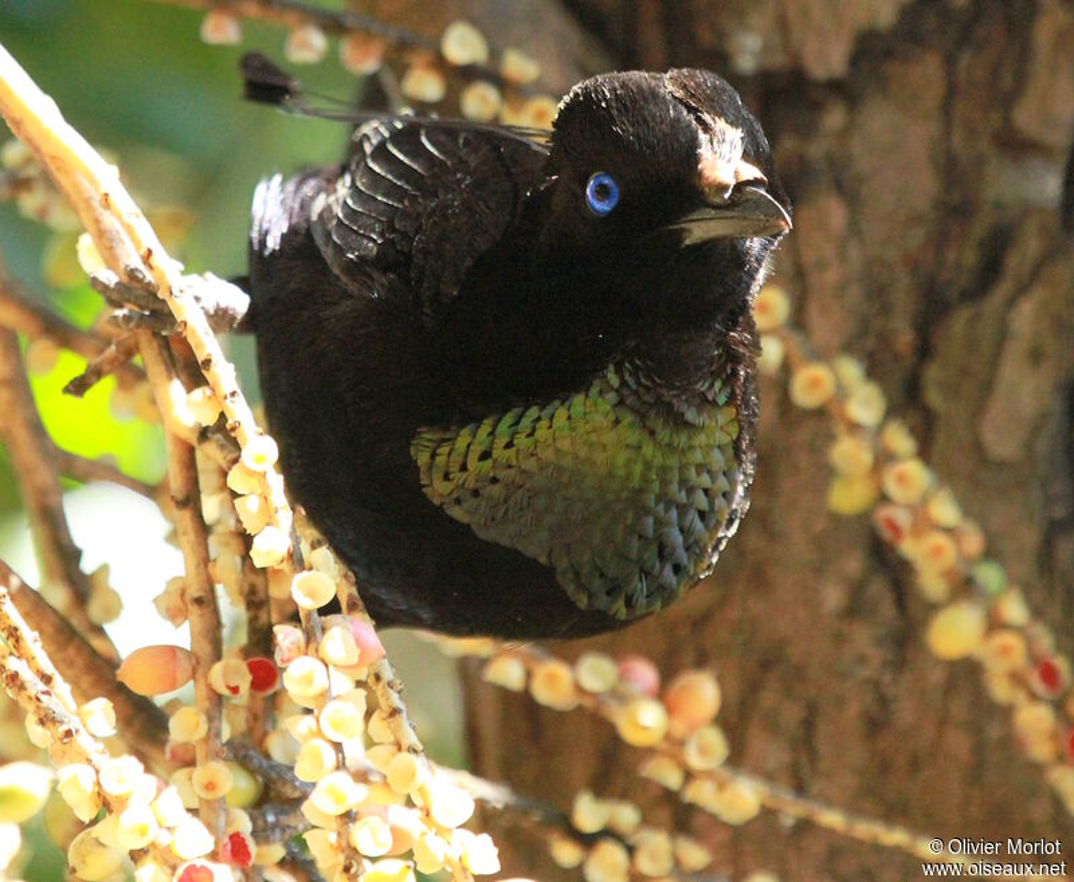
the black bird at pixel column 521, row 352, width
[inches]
4.1 in
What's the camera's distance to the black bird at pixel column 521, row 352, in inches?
It's about 15.6 in away.
